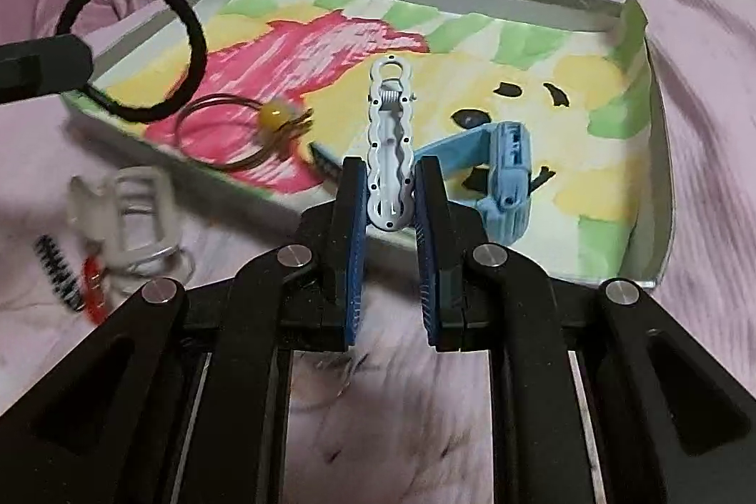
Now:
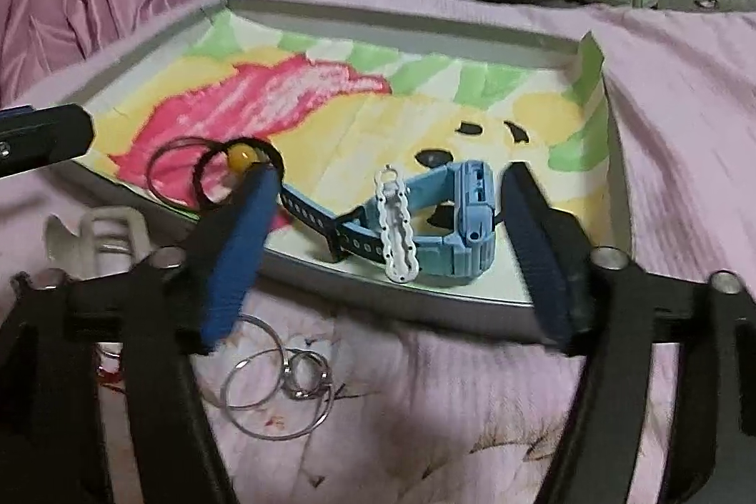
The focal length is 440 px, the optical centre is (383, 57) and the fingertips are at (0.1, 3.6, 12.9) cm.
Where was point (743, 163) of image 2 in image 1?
out of view
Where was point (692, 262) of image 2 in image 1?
[729, 238]
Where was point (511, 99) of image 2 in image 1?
[552, 60]
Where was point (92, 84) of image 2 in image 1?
[124, 42]
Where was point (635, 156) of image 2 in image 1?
[677, 124]
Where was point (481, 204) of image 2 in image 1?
[517, 167]
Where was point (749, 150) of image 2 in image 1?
out of view
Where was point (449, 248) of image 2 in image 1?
[482, 213]
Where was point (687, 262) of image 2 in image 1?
[724, 237]
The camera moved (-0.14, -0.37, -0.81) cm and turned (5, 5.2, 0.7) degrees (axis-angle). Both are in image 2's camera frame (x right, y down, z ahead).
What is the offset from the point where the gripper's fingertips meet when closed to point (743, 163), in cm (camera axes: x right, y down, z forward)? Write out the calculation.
Match in image 1: out of view, so can't triangulate
Depth by eye ≈ 20.7 cm
Right of the camera ≈ 23.3 cm
Down from the camera ≈ 6.9 cm
From the fingertips = (right, down, depth) − fingertips = (23.3, 6.9, 20.7) − (0.1, 3.6, 12.9) = (23.2, 3.3, 7.8) cm
Between the fingers? no
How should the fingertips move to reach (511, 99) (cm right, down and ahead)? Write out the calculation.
Match in image 1: (552, 60)
Lens distortion: small
With the camera's turn undone = (552, 60) rotated by (-5, -5.2, -0.7) degrees = (508, 96)
Parallax in x = 508 − 511 = -3 px, too small to triangulate
Depth by eye ≈ 31.7 cm
Right of the camera ≈ 9.5 cm
Down from the camera ≈ 3.1 cm
From the fingertips = (right, down, depth) − fingertips = (9.5, 3.1, 31.7) − (0.1, 3.6, 12.9) = (9.4, -0.5, 18.8) cm
Between the fingers? no
